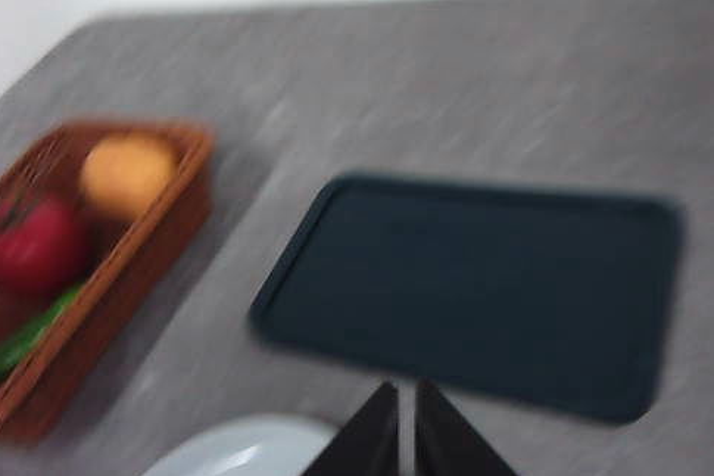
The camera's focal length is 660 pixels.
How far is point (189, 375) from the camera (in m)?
0.451
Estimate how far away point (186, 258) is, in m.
0.530
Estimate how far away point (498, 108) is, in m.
0.545
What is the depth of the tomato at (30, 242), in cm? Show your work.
Physical span ≈ 7.1 cm
Edges: (30, 201), (30, 294)
Apparent span = 294 − 201 = 93 px
Depth = focal length × physical span / apparent span = 660 × 7.1 / 93 = 50.4 cm
